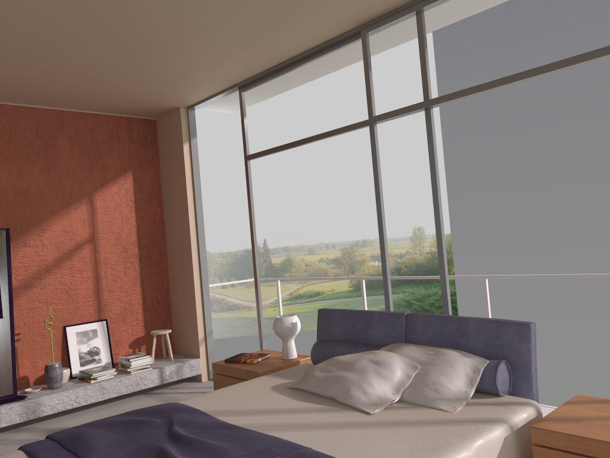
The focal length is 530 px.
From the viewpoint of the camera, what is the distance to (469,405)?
2.72 m

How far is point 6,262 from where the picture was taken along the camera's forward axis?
16.1ft

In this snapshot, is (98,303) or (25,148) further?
(98,303)

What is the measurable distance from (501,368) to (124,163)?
191 inches

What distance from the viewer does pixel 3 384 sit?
4751 millimetres

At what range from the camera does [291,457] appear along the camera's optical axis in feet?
7.28

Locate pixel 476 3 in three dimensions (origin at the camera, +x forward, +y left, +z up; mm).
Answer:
(3977, -1294, 1693)

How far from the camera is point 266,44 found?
4416 mm

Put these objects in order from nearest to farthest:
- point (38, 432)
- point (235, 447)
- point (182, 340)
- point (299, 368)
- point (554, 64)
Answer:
point (235, 447)
point (554, 64)
point (299, 368)
point (38, 432)
point (182, 340)

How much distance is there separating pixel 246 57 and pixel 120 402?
3.67 meters

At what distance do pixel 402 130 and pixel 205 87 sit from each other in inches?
750

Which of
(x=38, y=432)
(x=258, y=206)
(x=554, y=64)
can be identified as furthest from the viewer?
(x=258, y=206)

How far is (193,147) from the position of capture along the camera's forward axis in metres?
6.13

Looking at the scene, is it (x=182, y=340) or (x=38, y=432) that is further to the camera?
(x=182, y=340)

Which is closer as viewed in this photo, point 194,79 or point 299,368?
point 299,368

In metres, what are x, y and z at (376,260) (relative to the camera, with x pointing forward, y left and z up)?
(23.24, -3.16, -1.40)

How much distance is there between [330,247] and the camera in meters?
23.1

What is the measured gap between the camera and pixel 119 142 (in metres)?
6.16

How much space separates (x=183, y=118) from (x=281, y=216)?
55.7 ft

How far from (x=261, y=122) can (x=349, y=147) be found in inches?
158

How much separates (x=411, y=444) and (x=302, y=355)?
6.78 feet

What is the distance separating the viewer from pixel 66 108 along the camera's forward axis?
577 cm

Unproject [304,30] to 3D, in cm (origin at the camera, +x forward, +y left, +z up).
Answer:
(420, 1, 157)
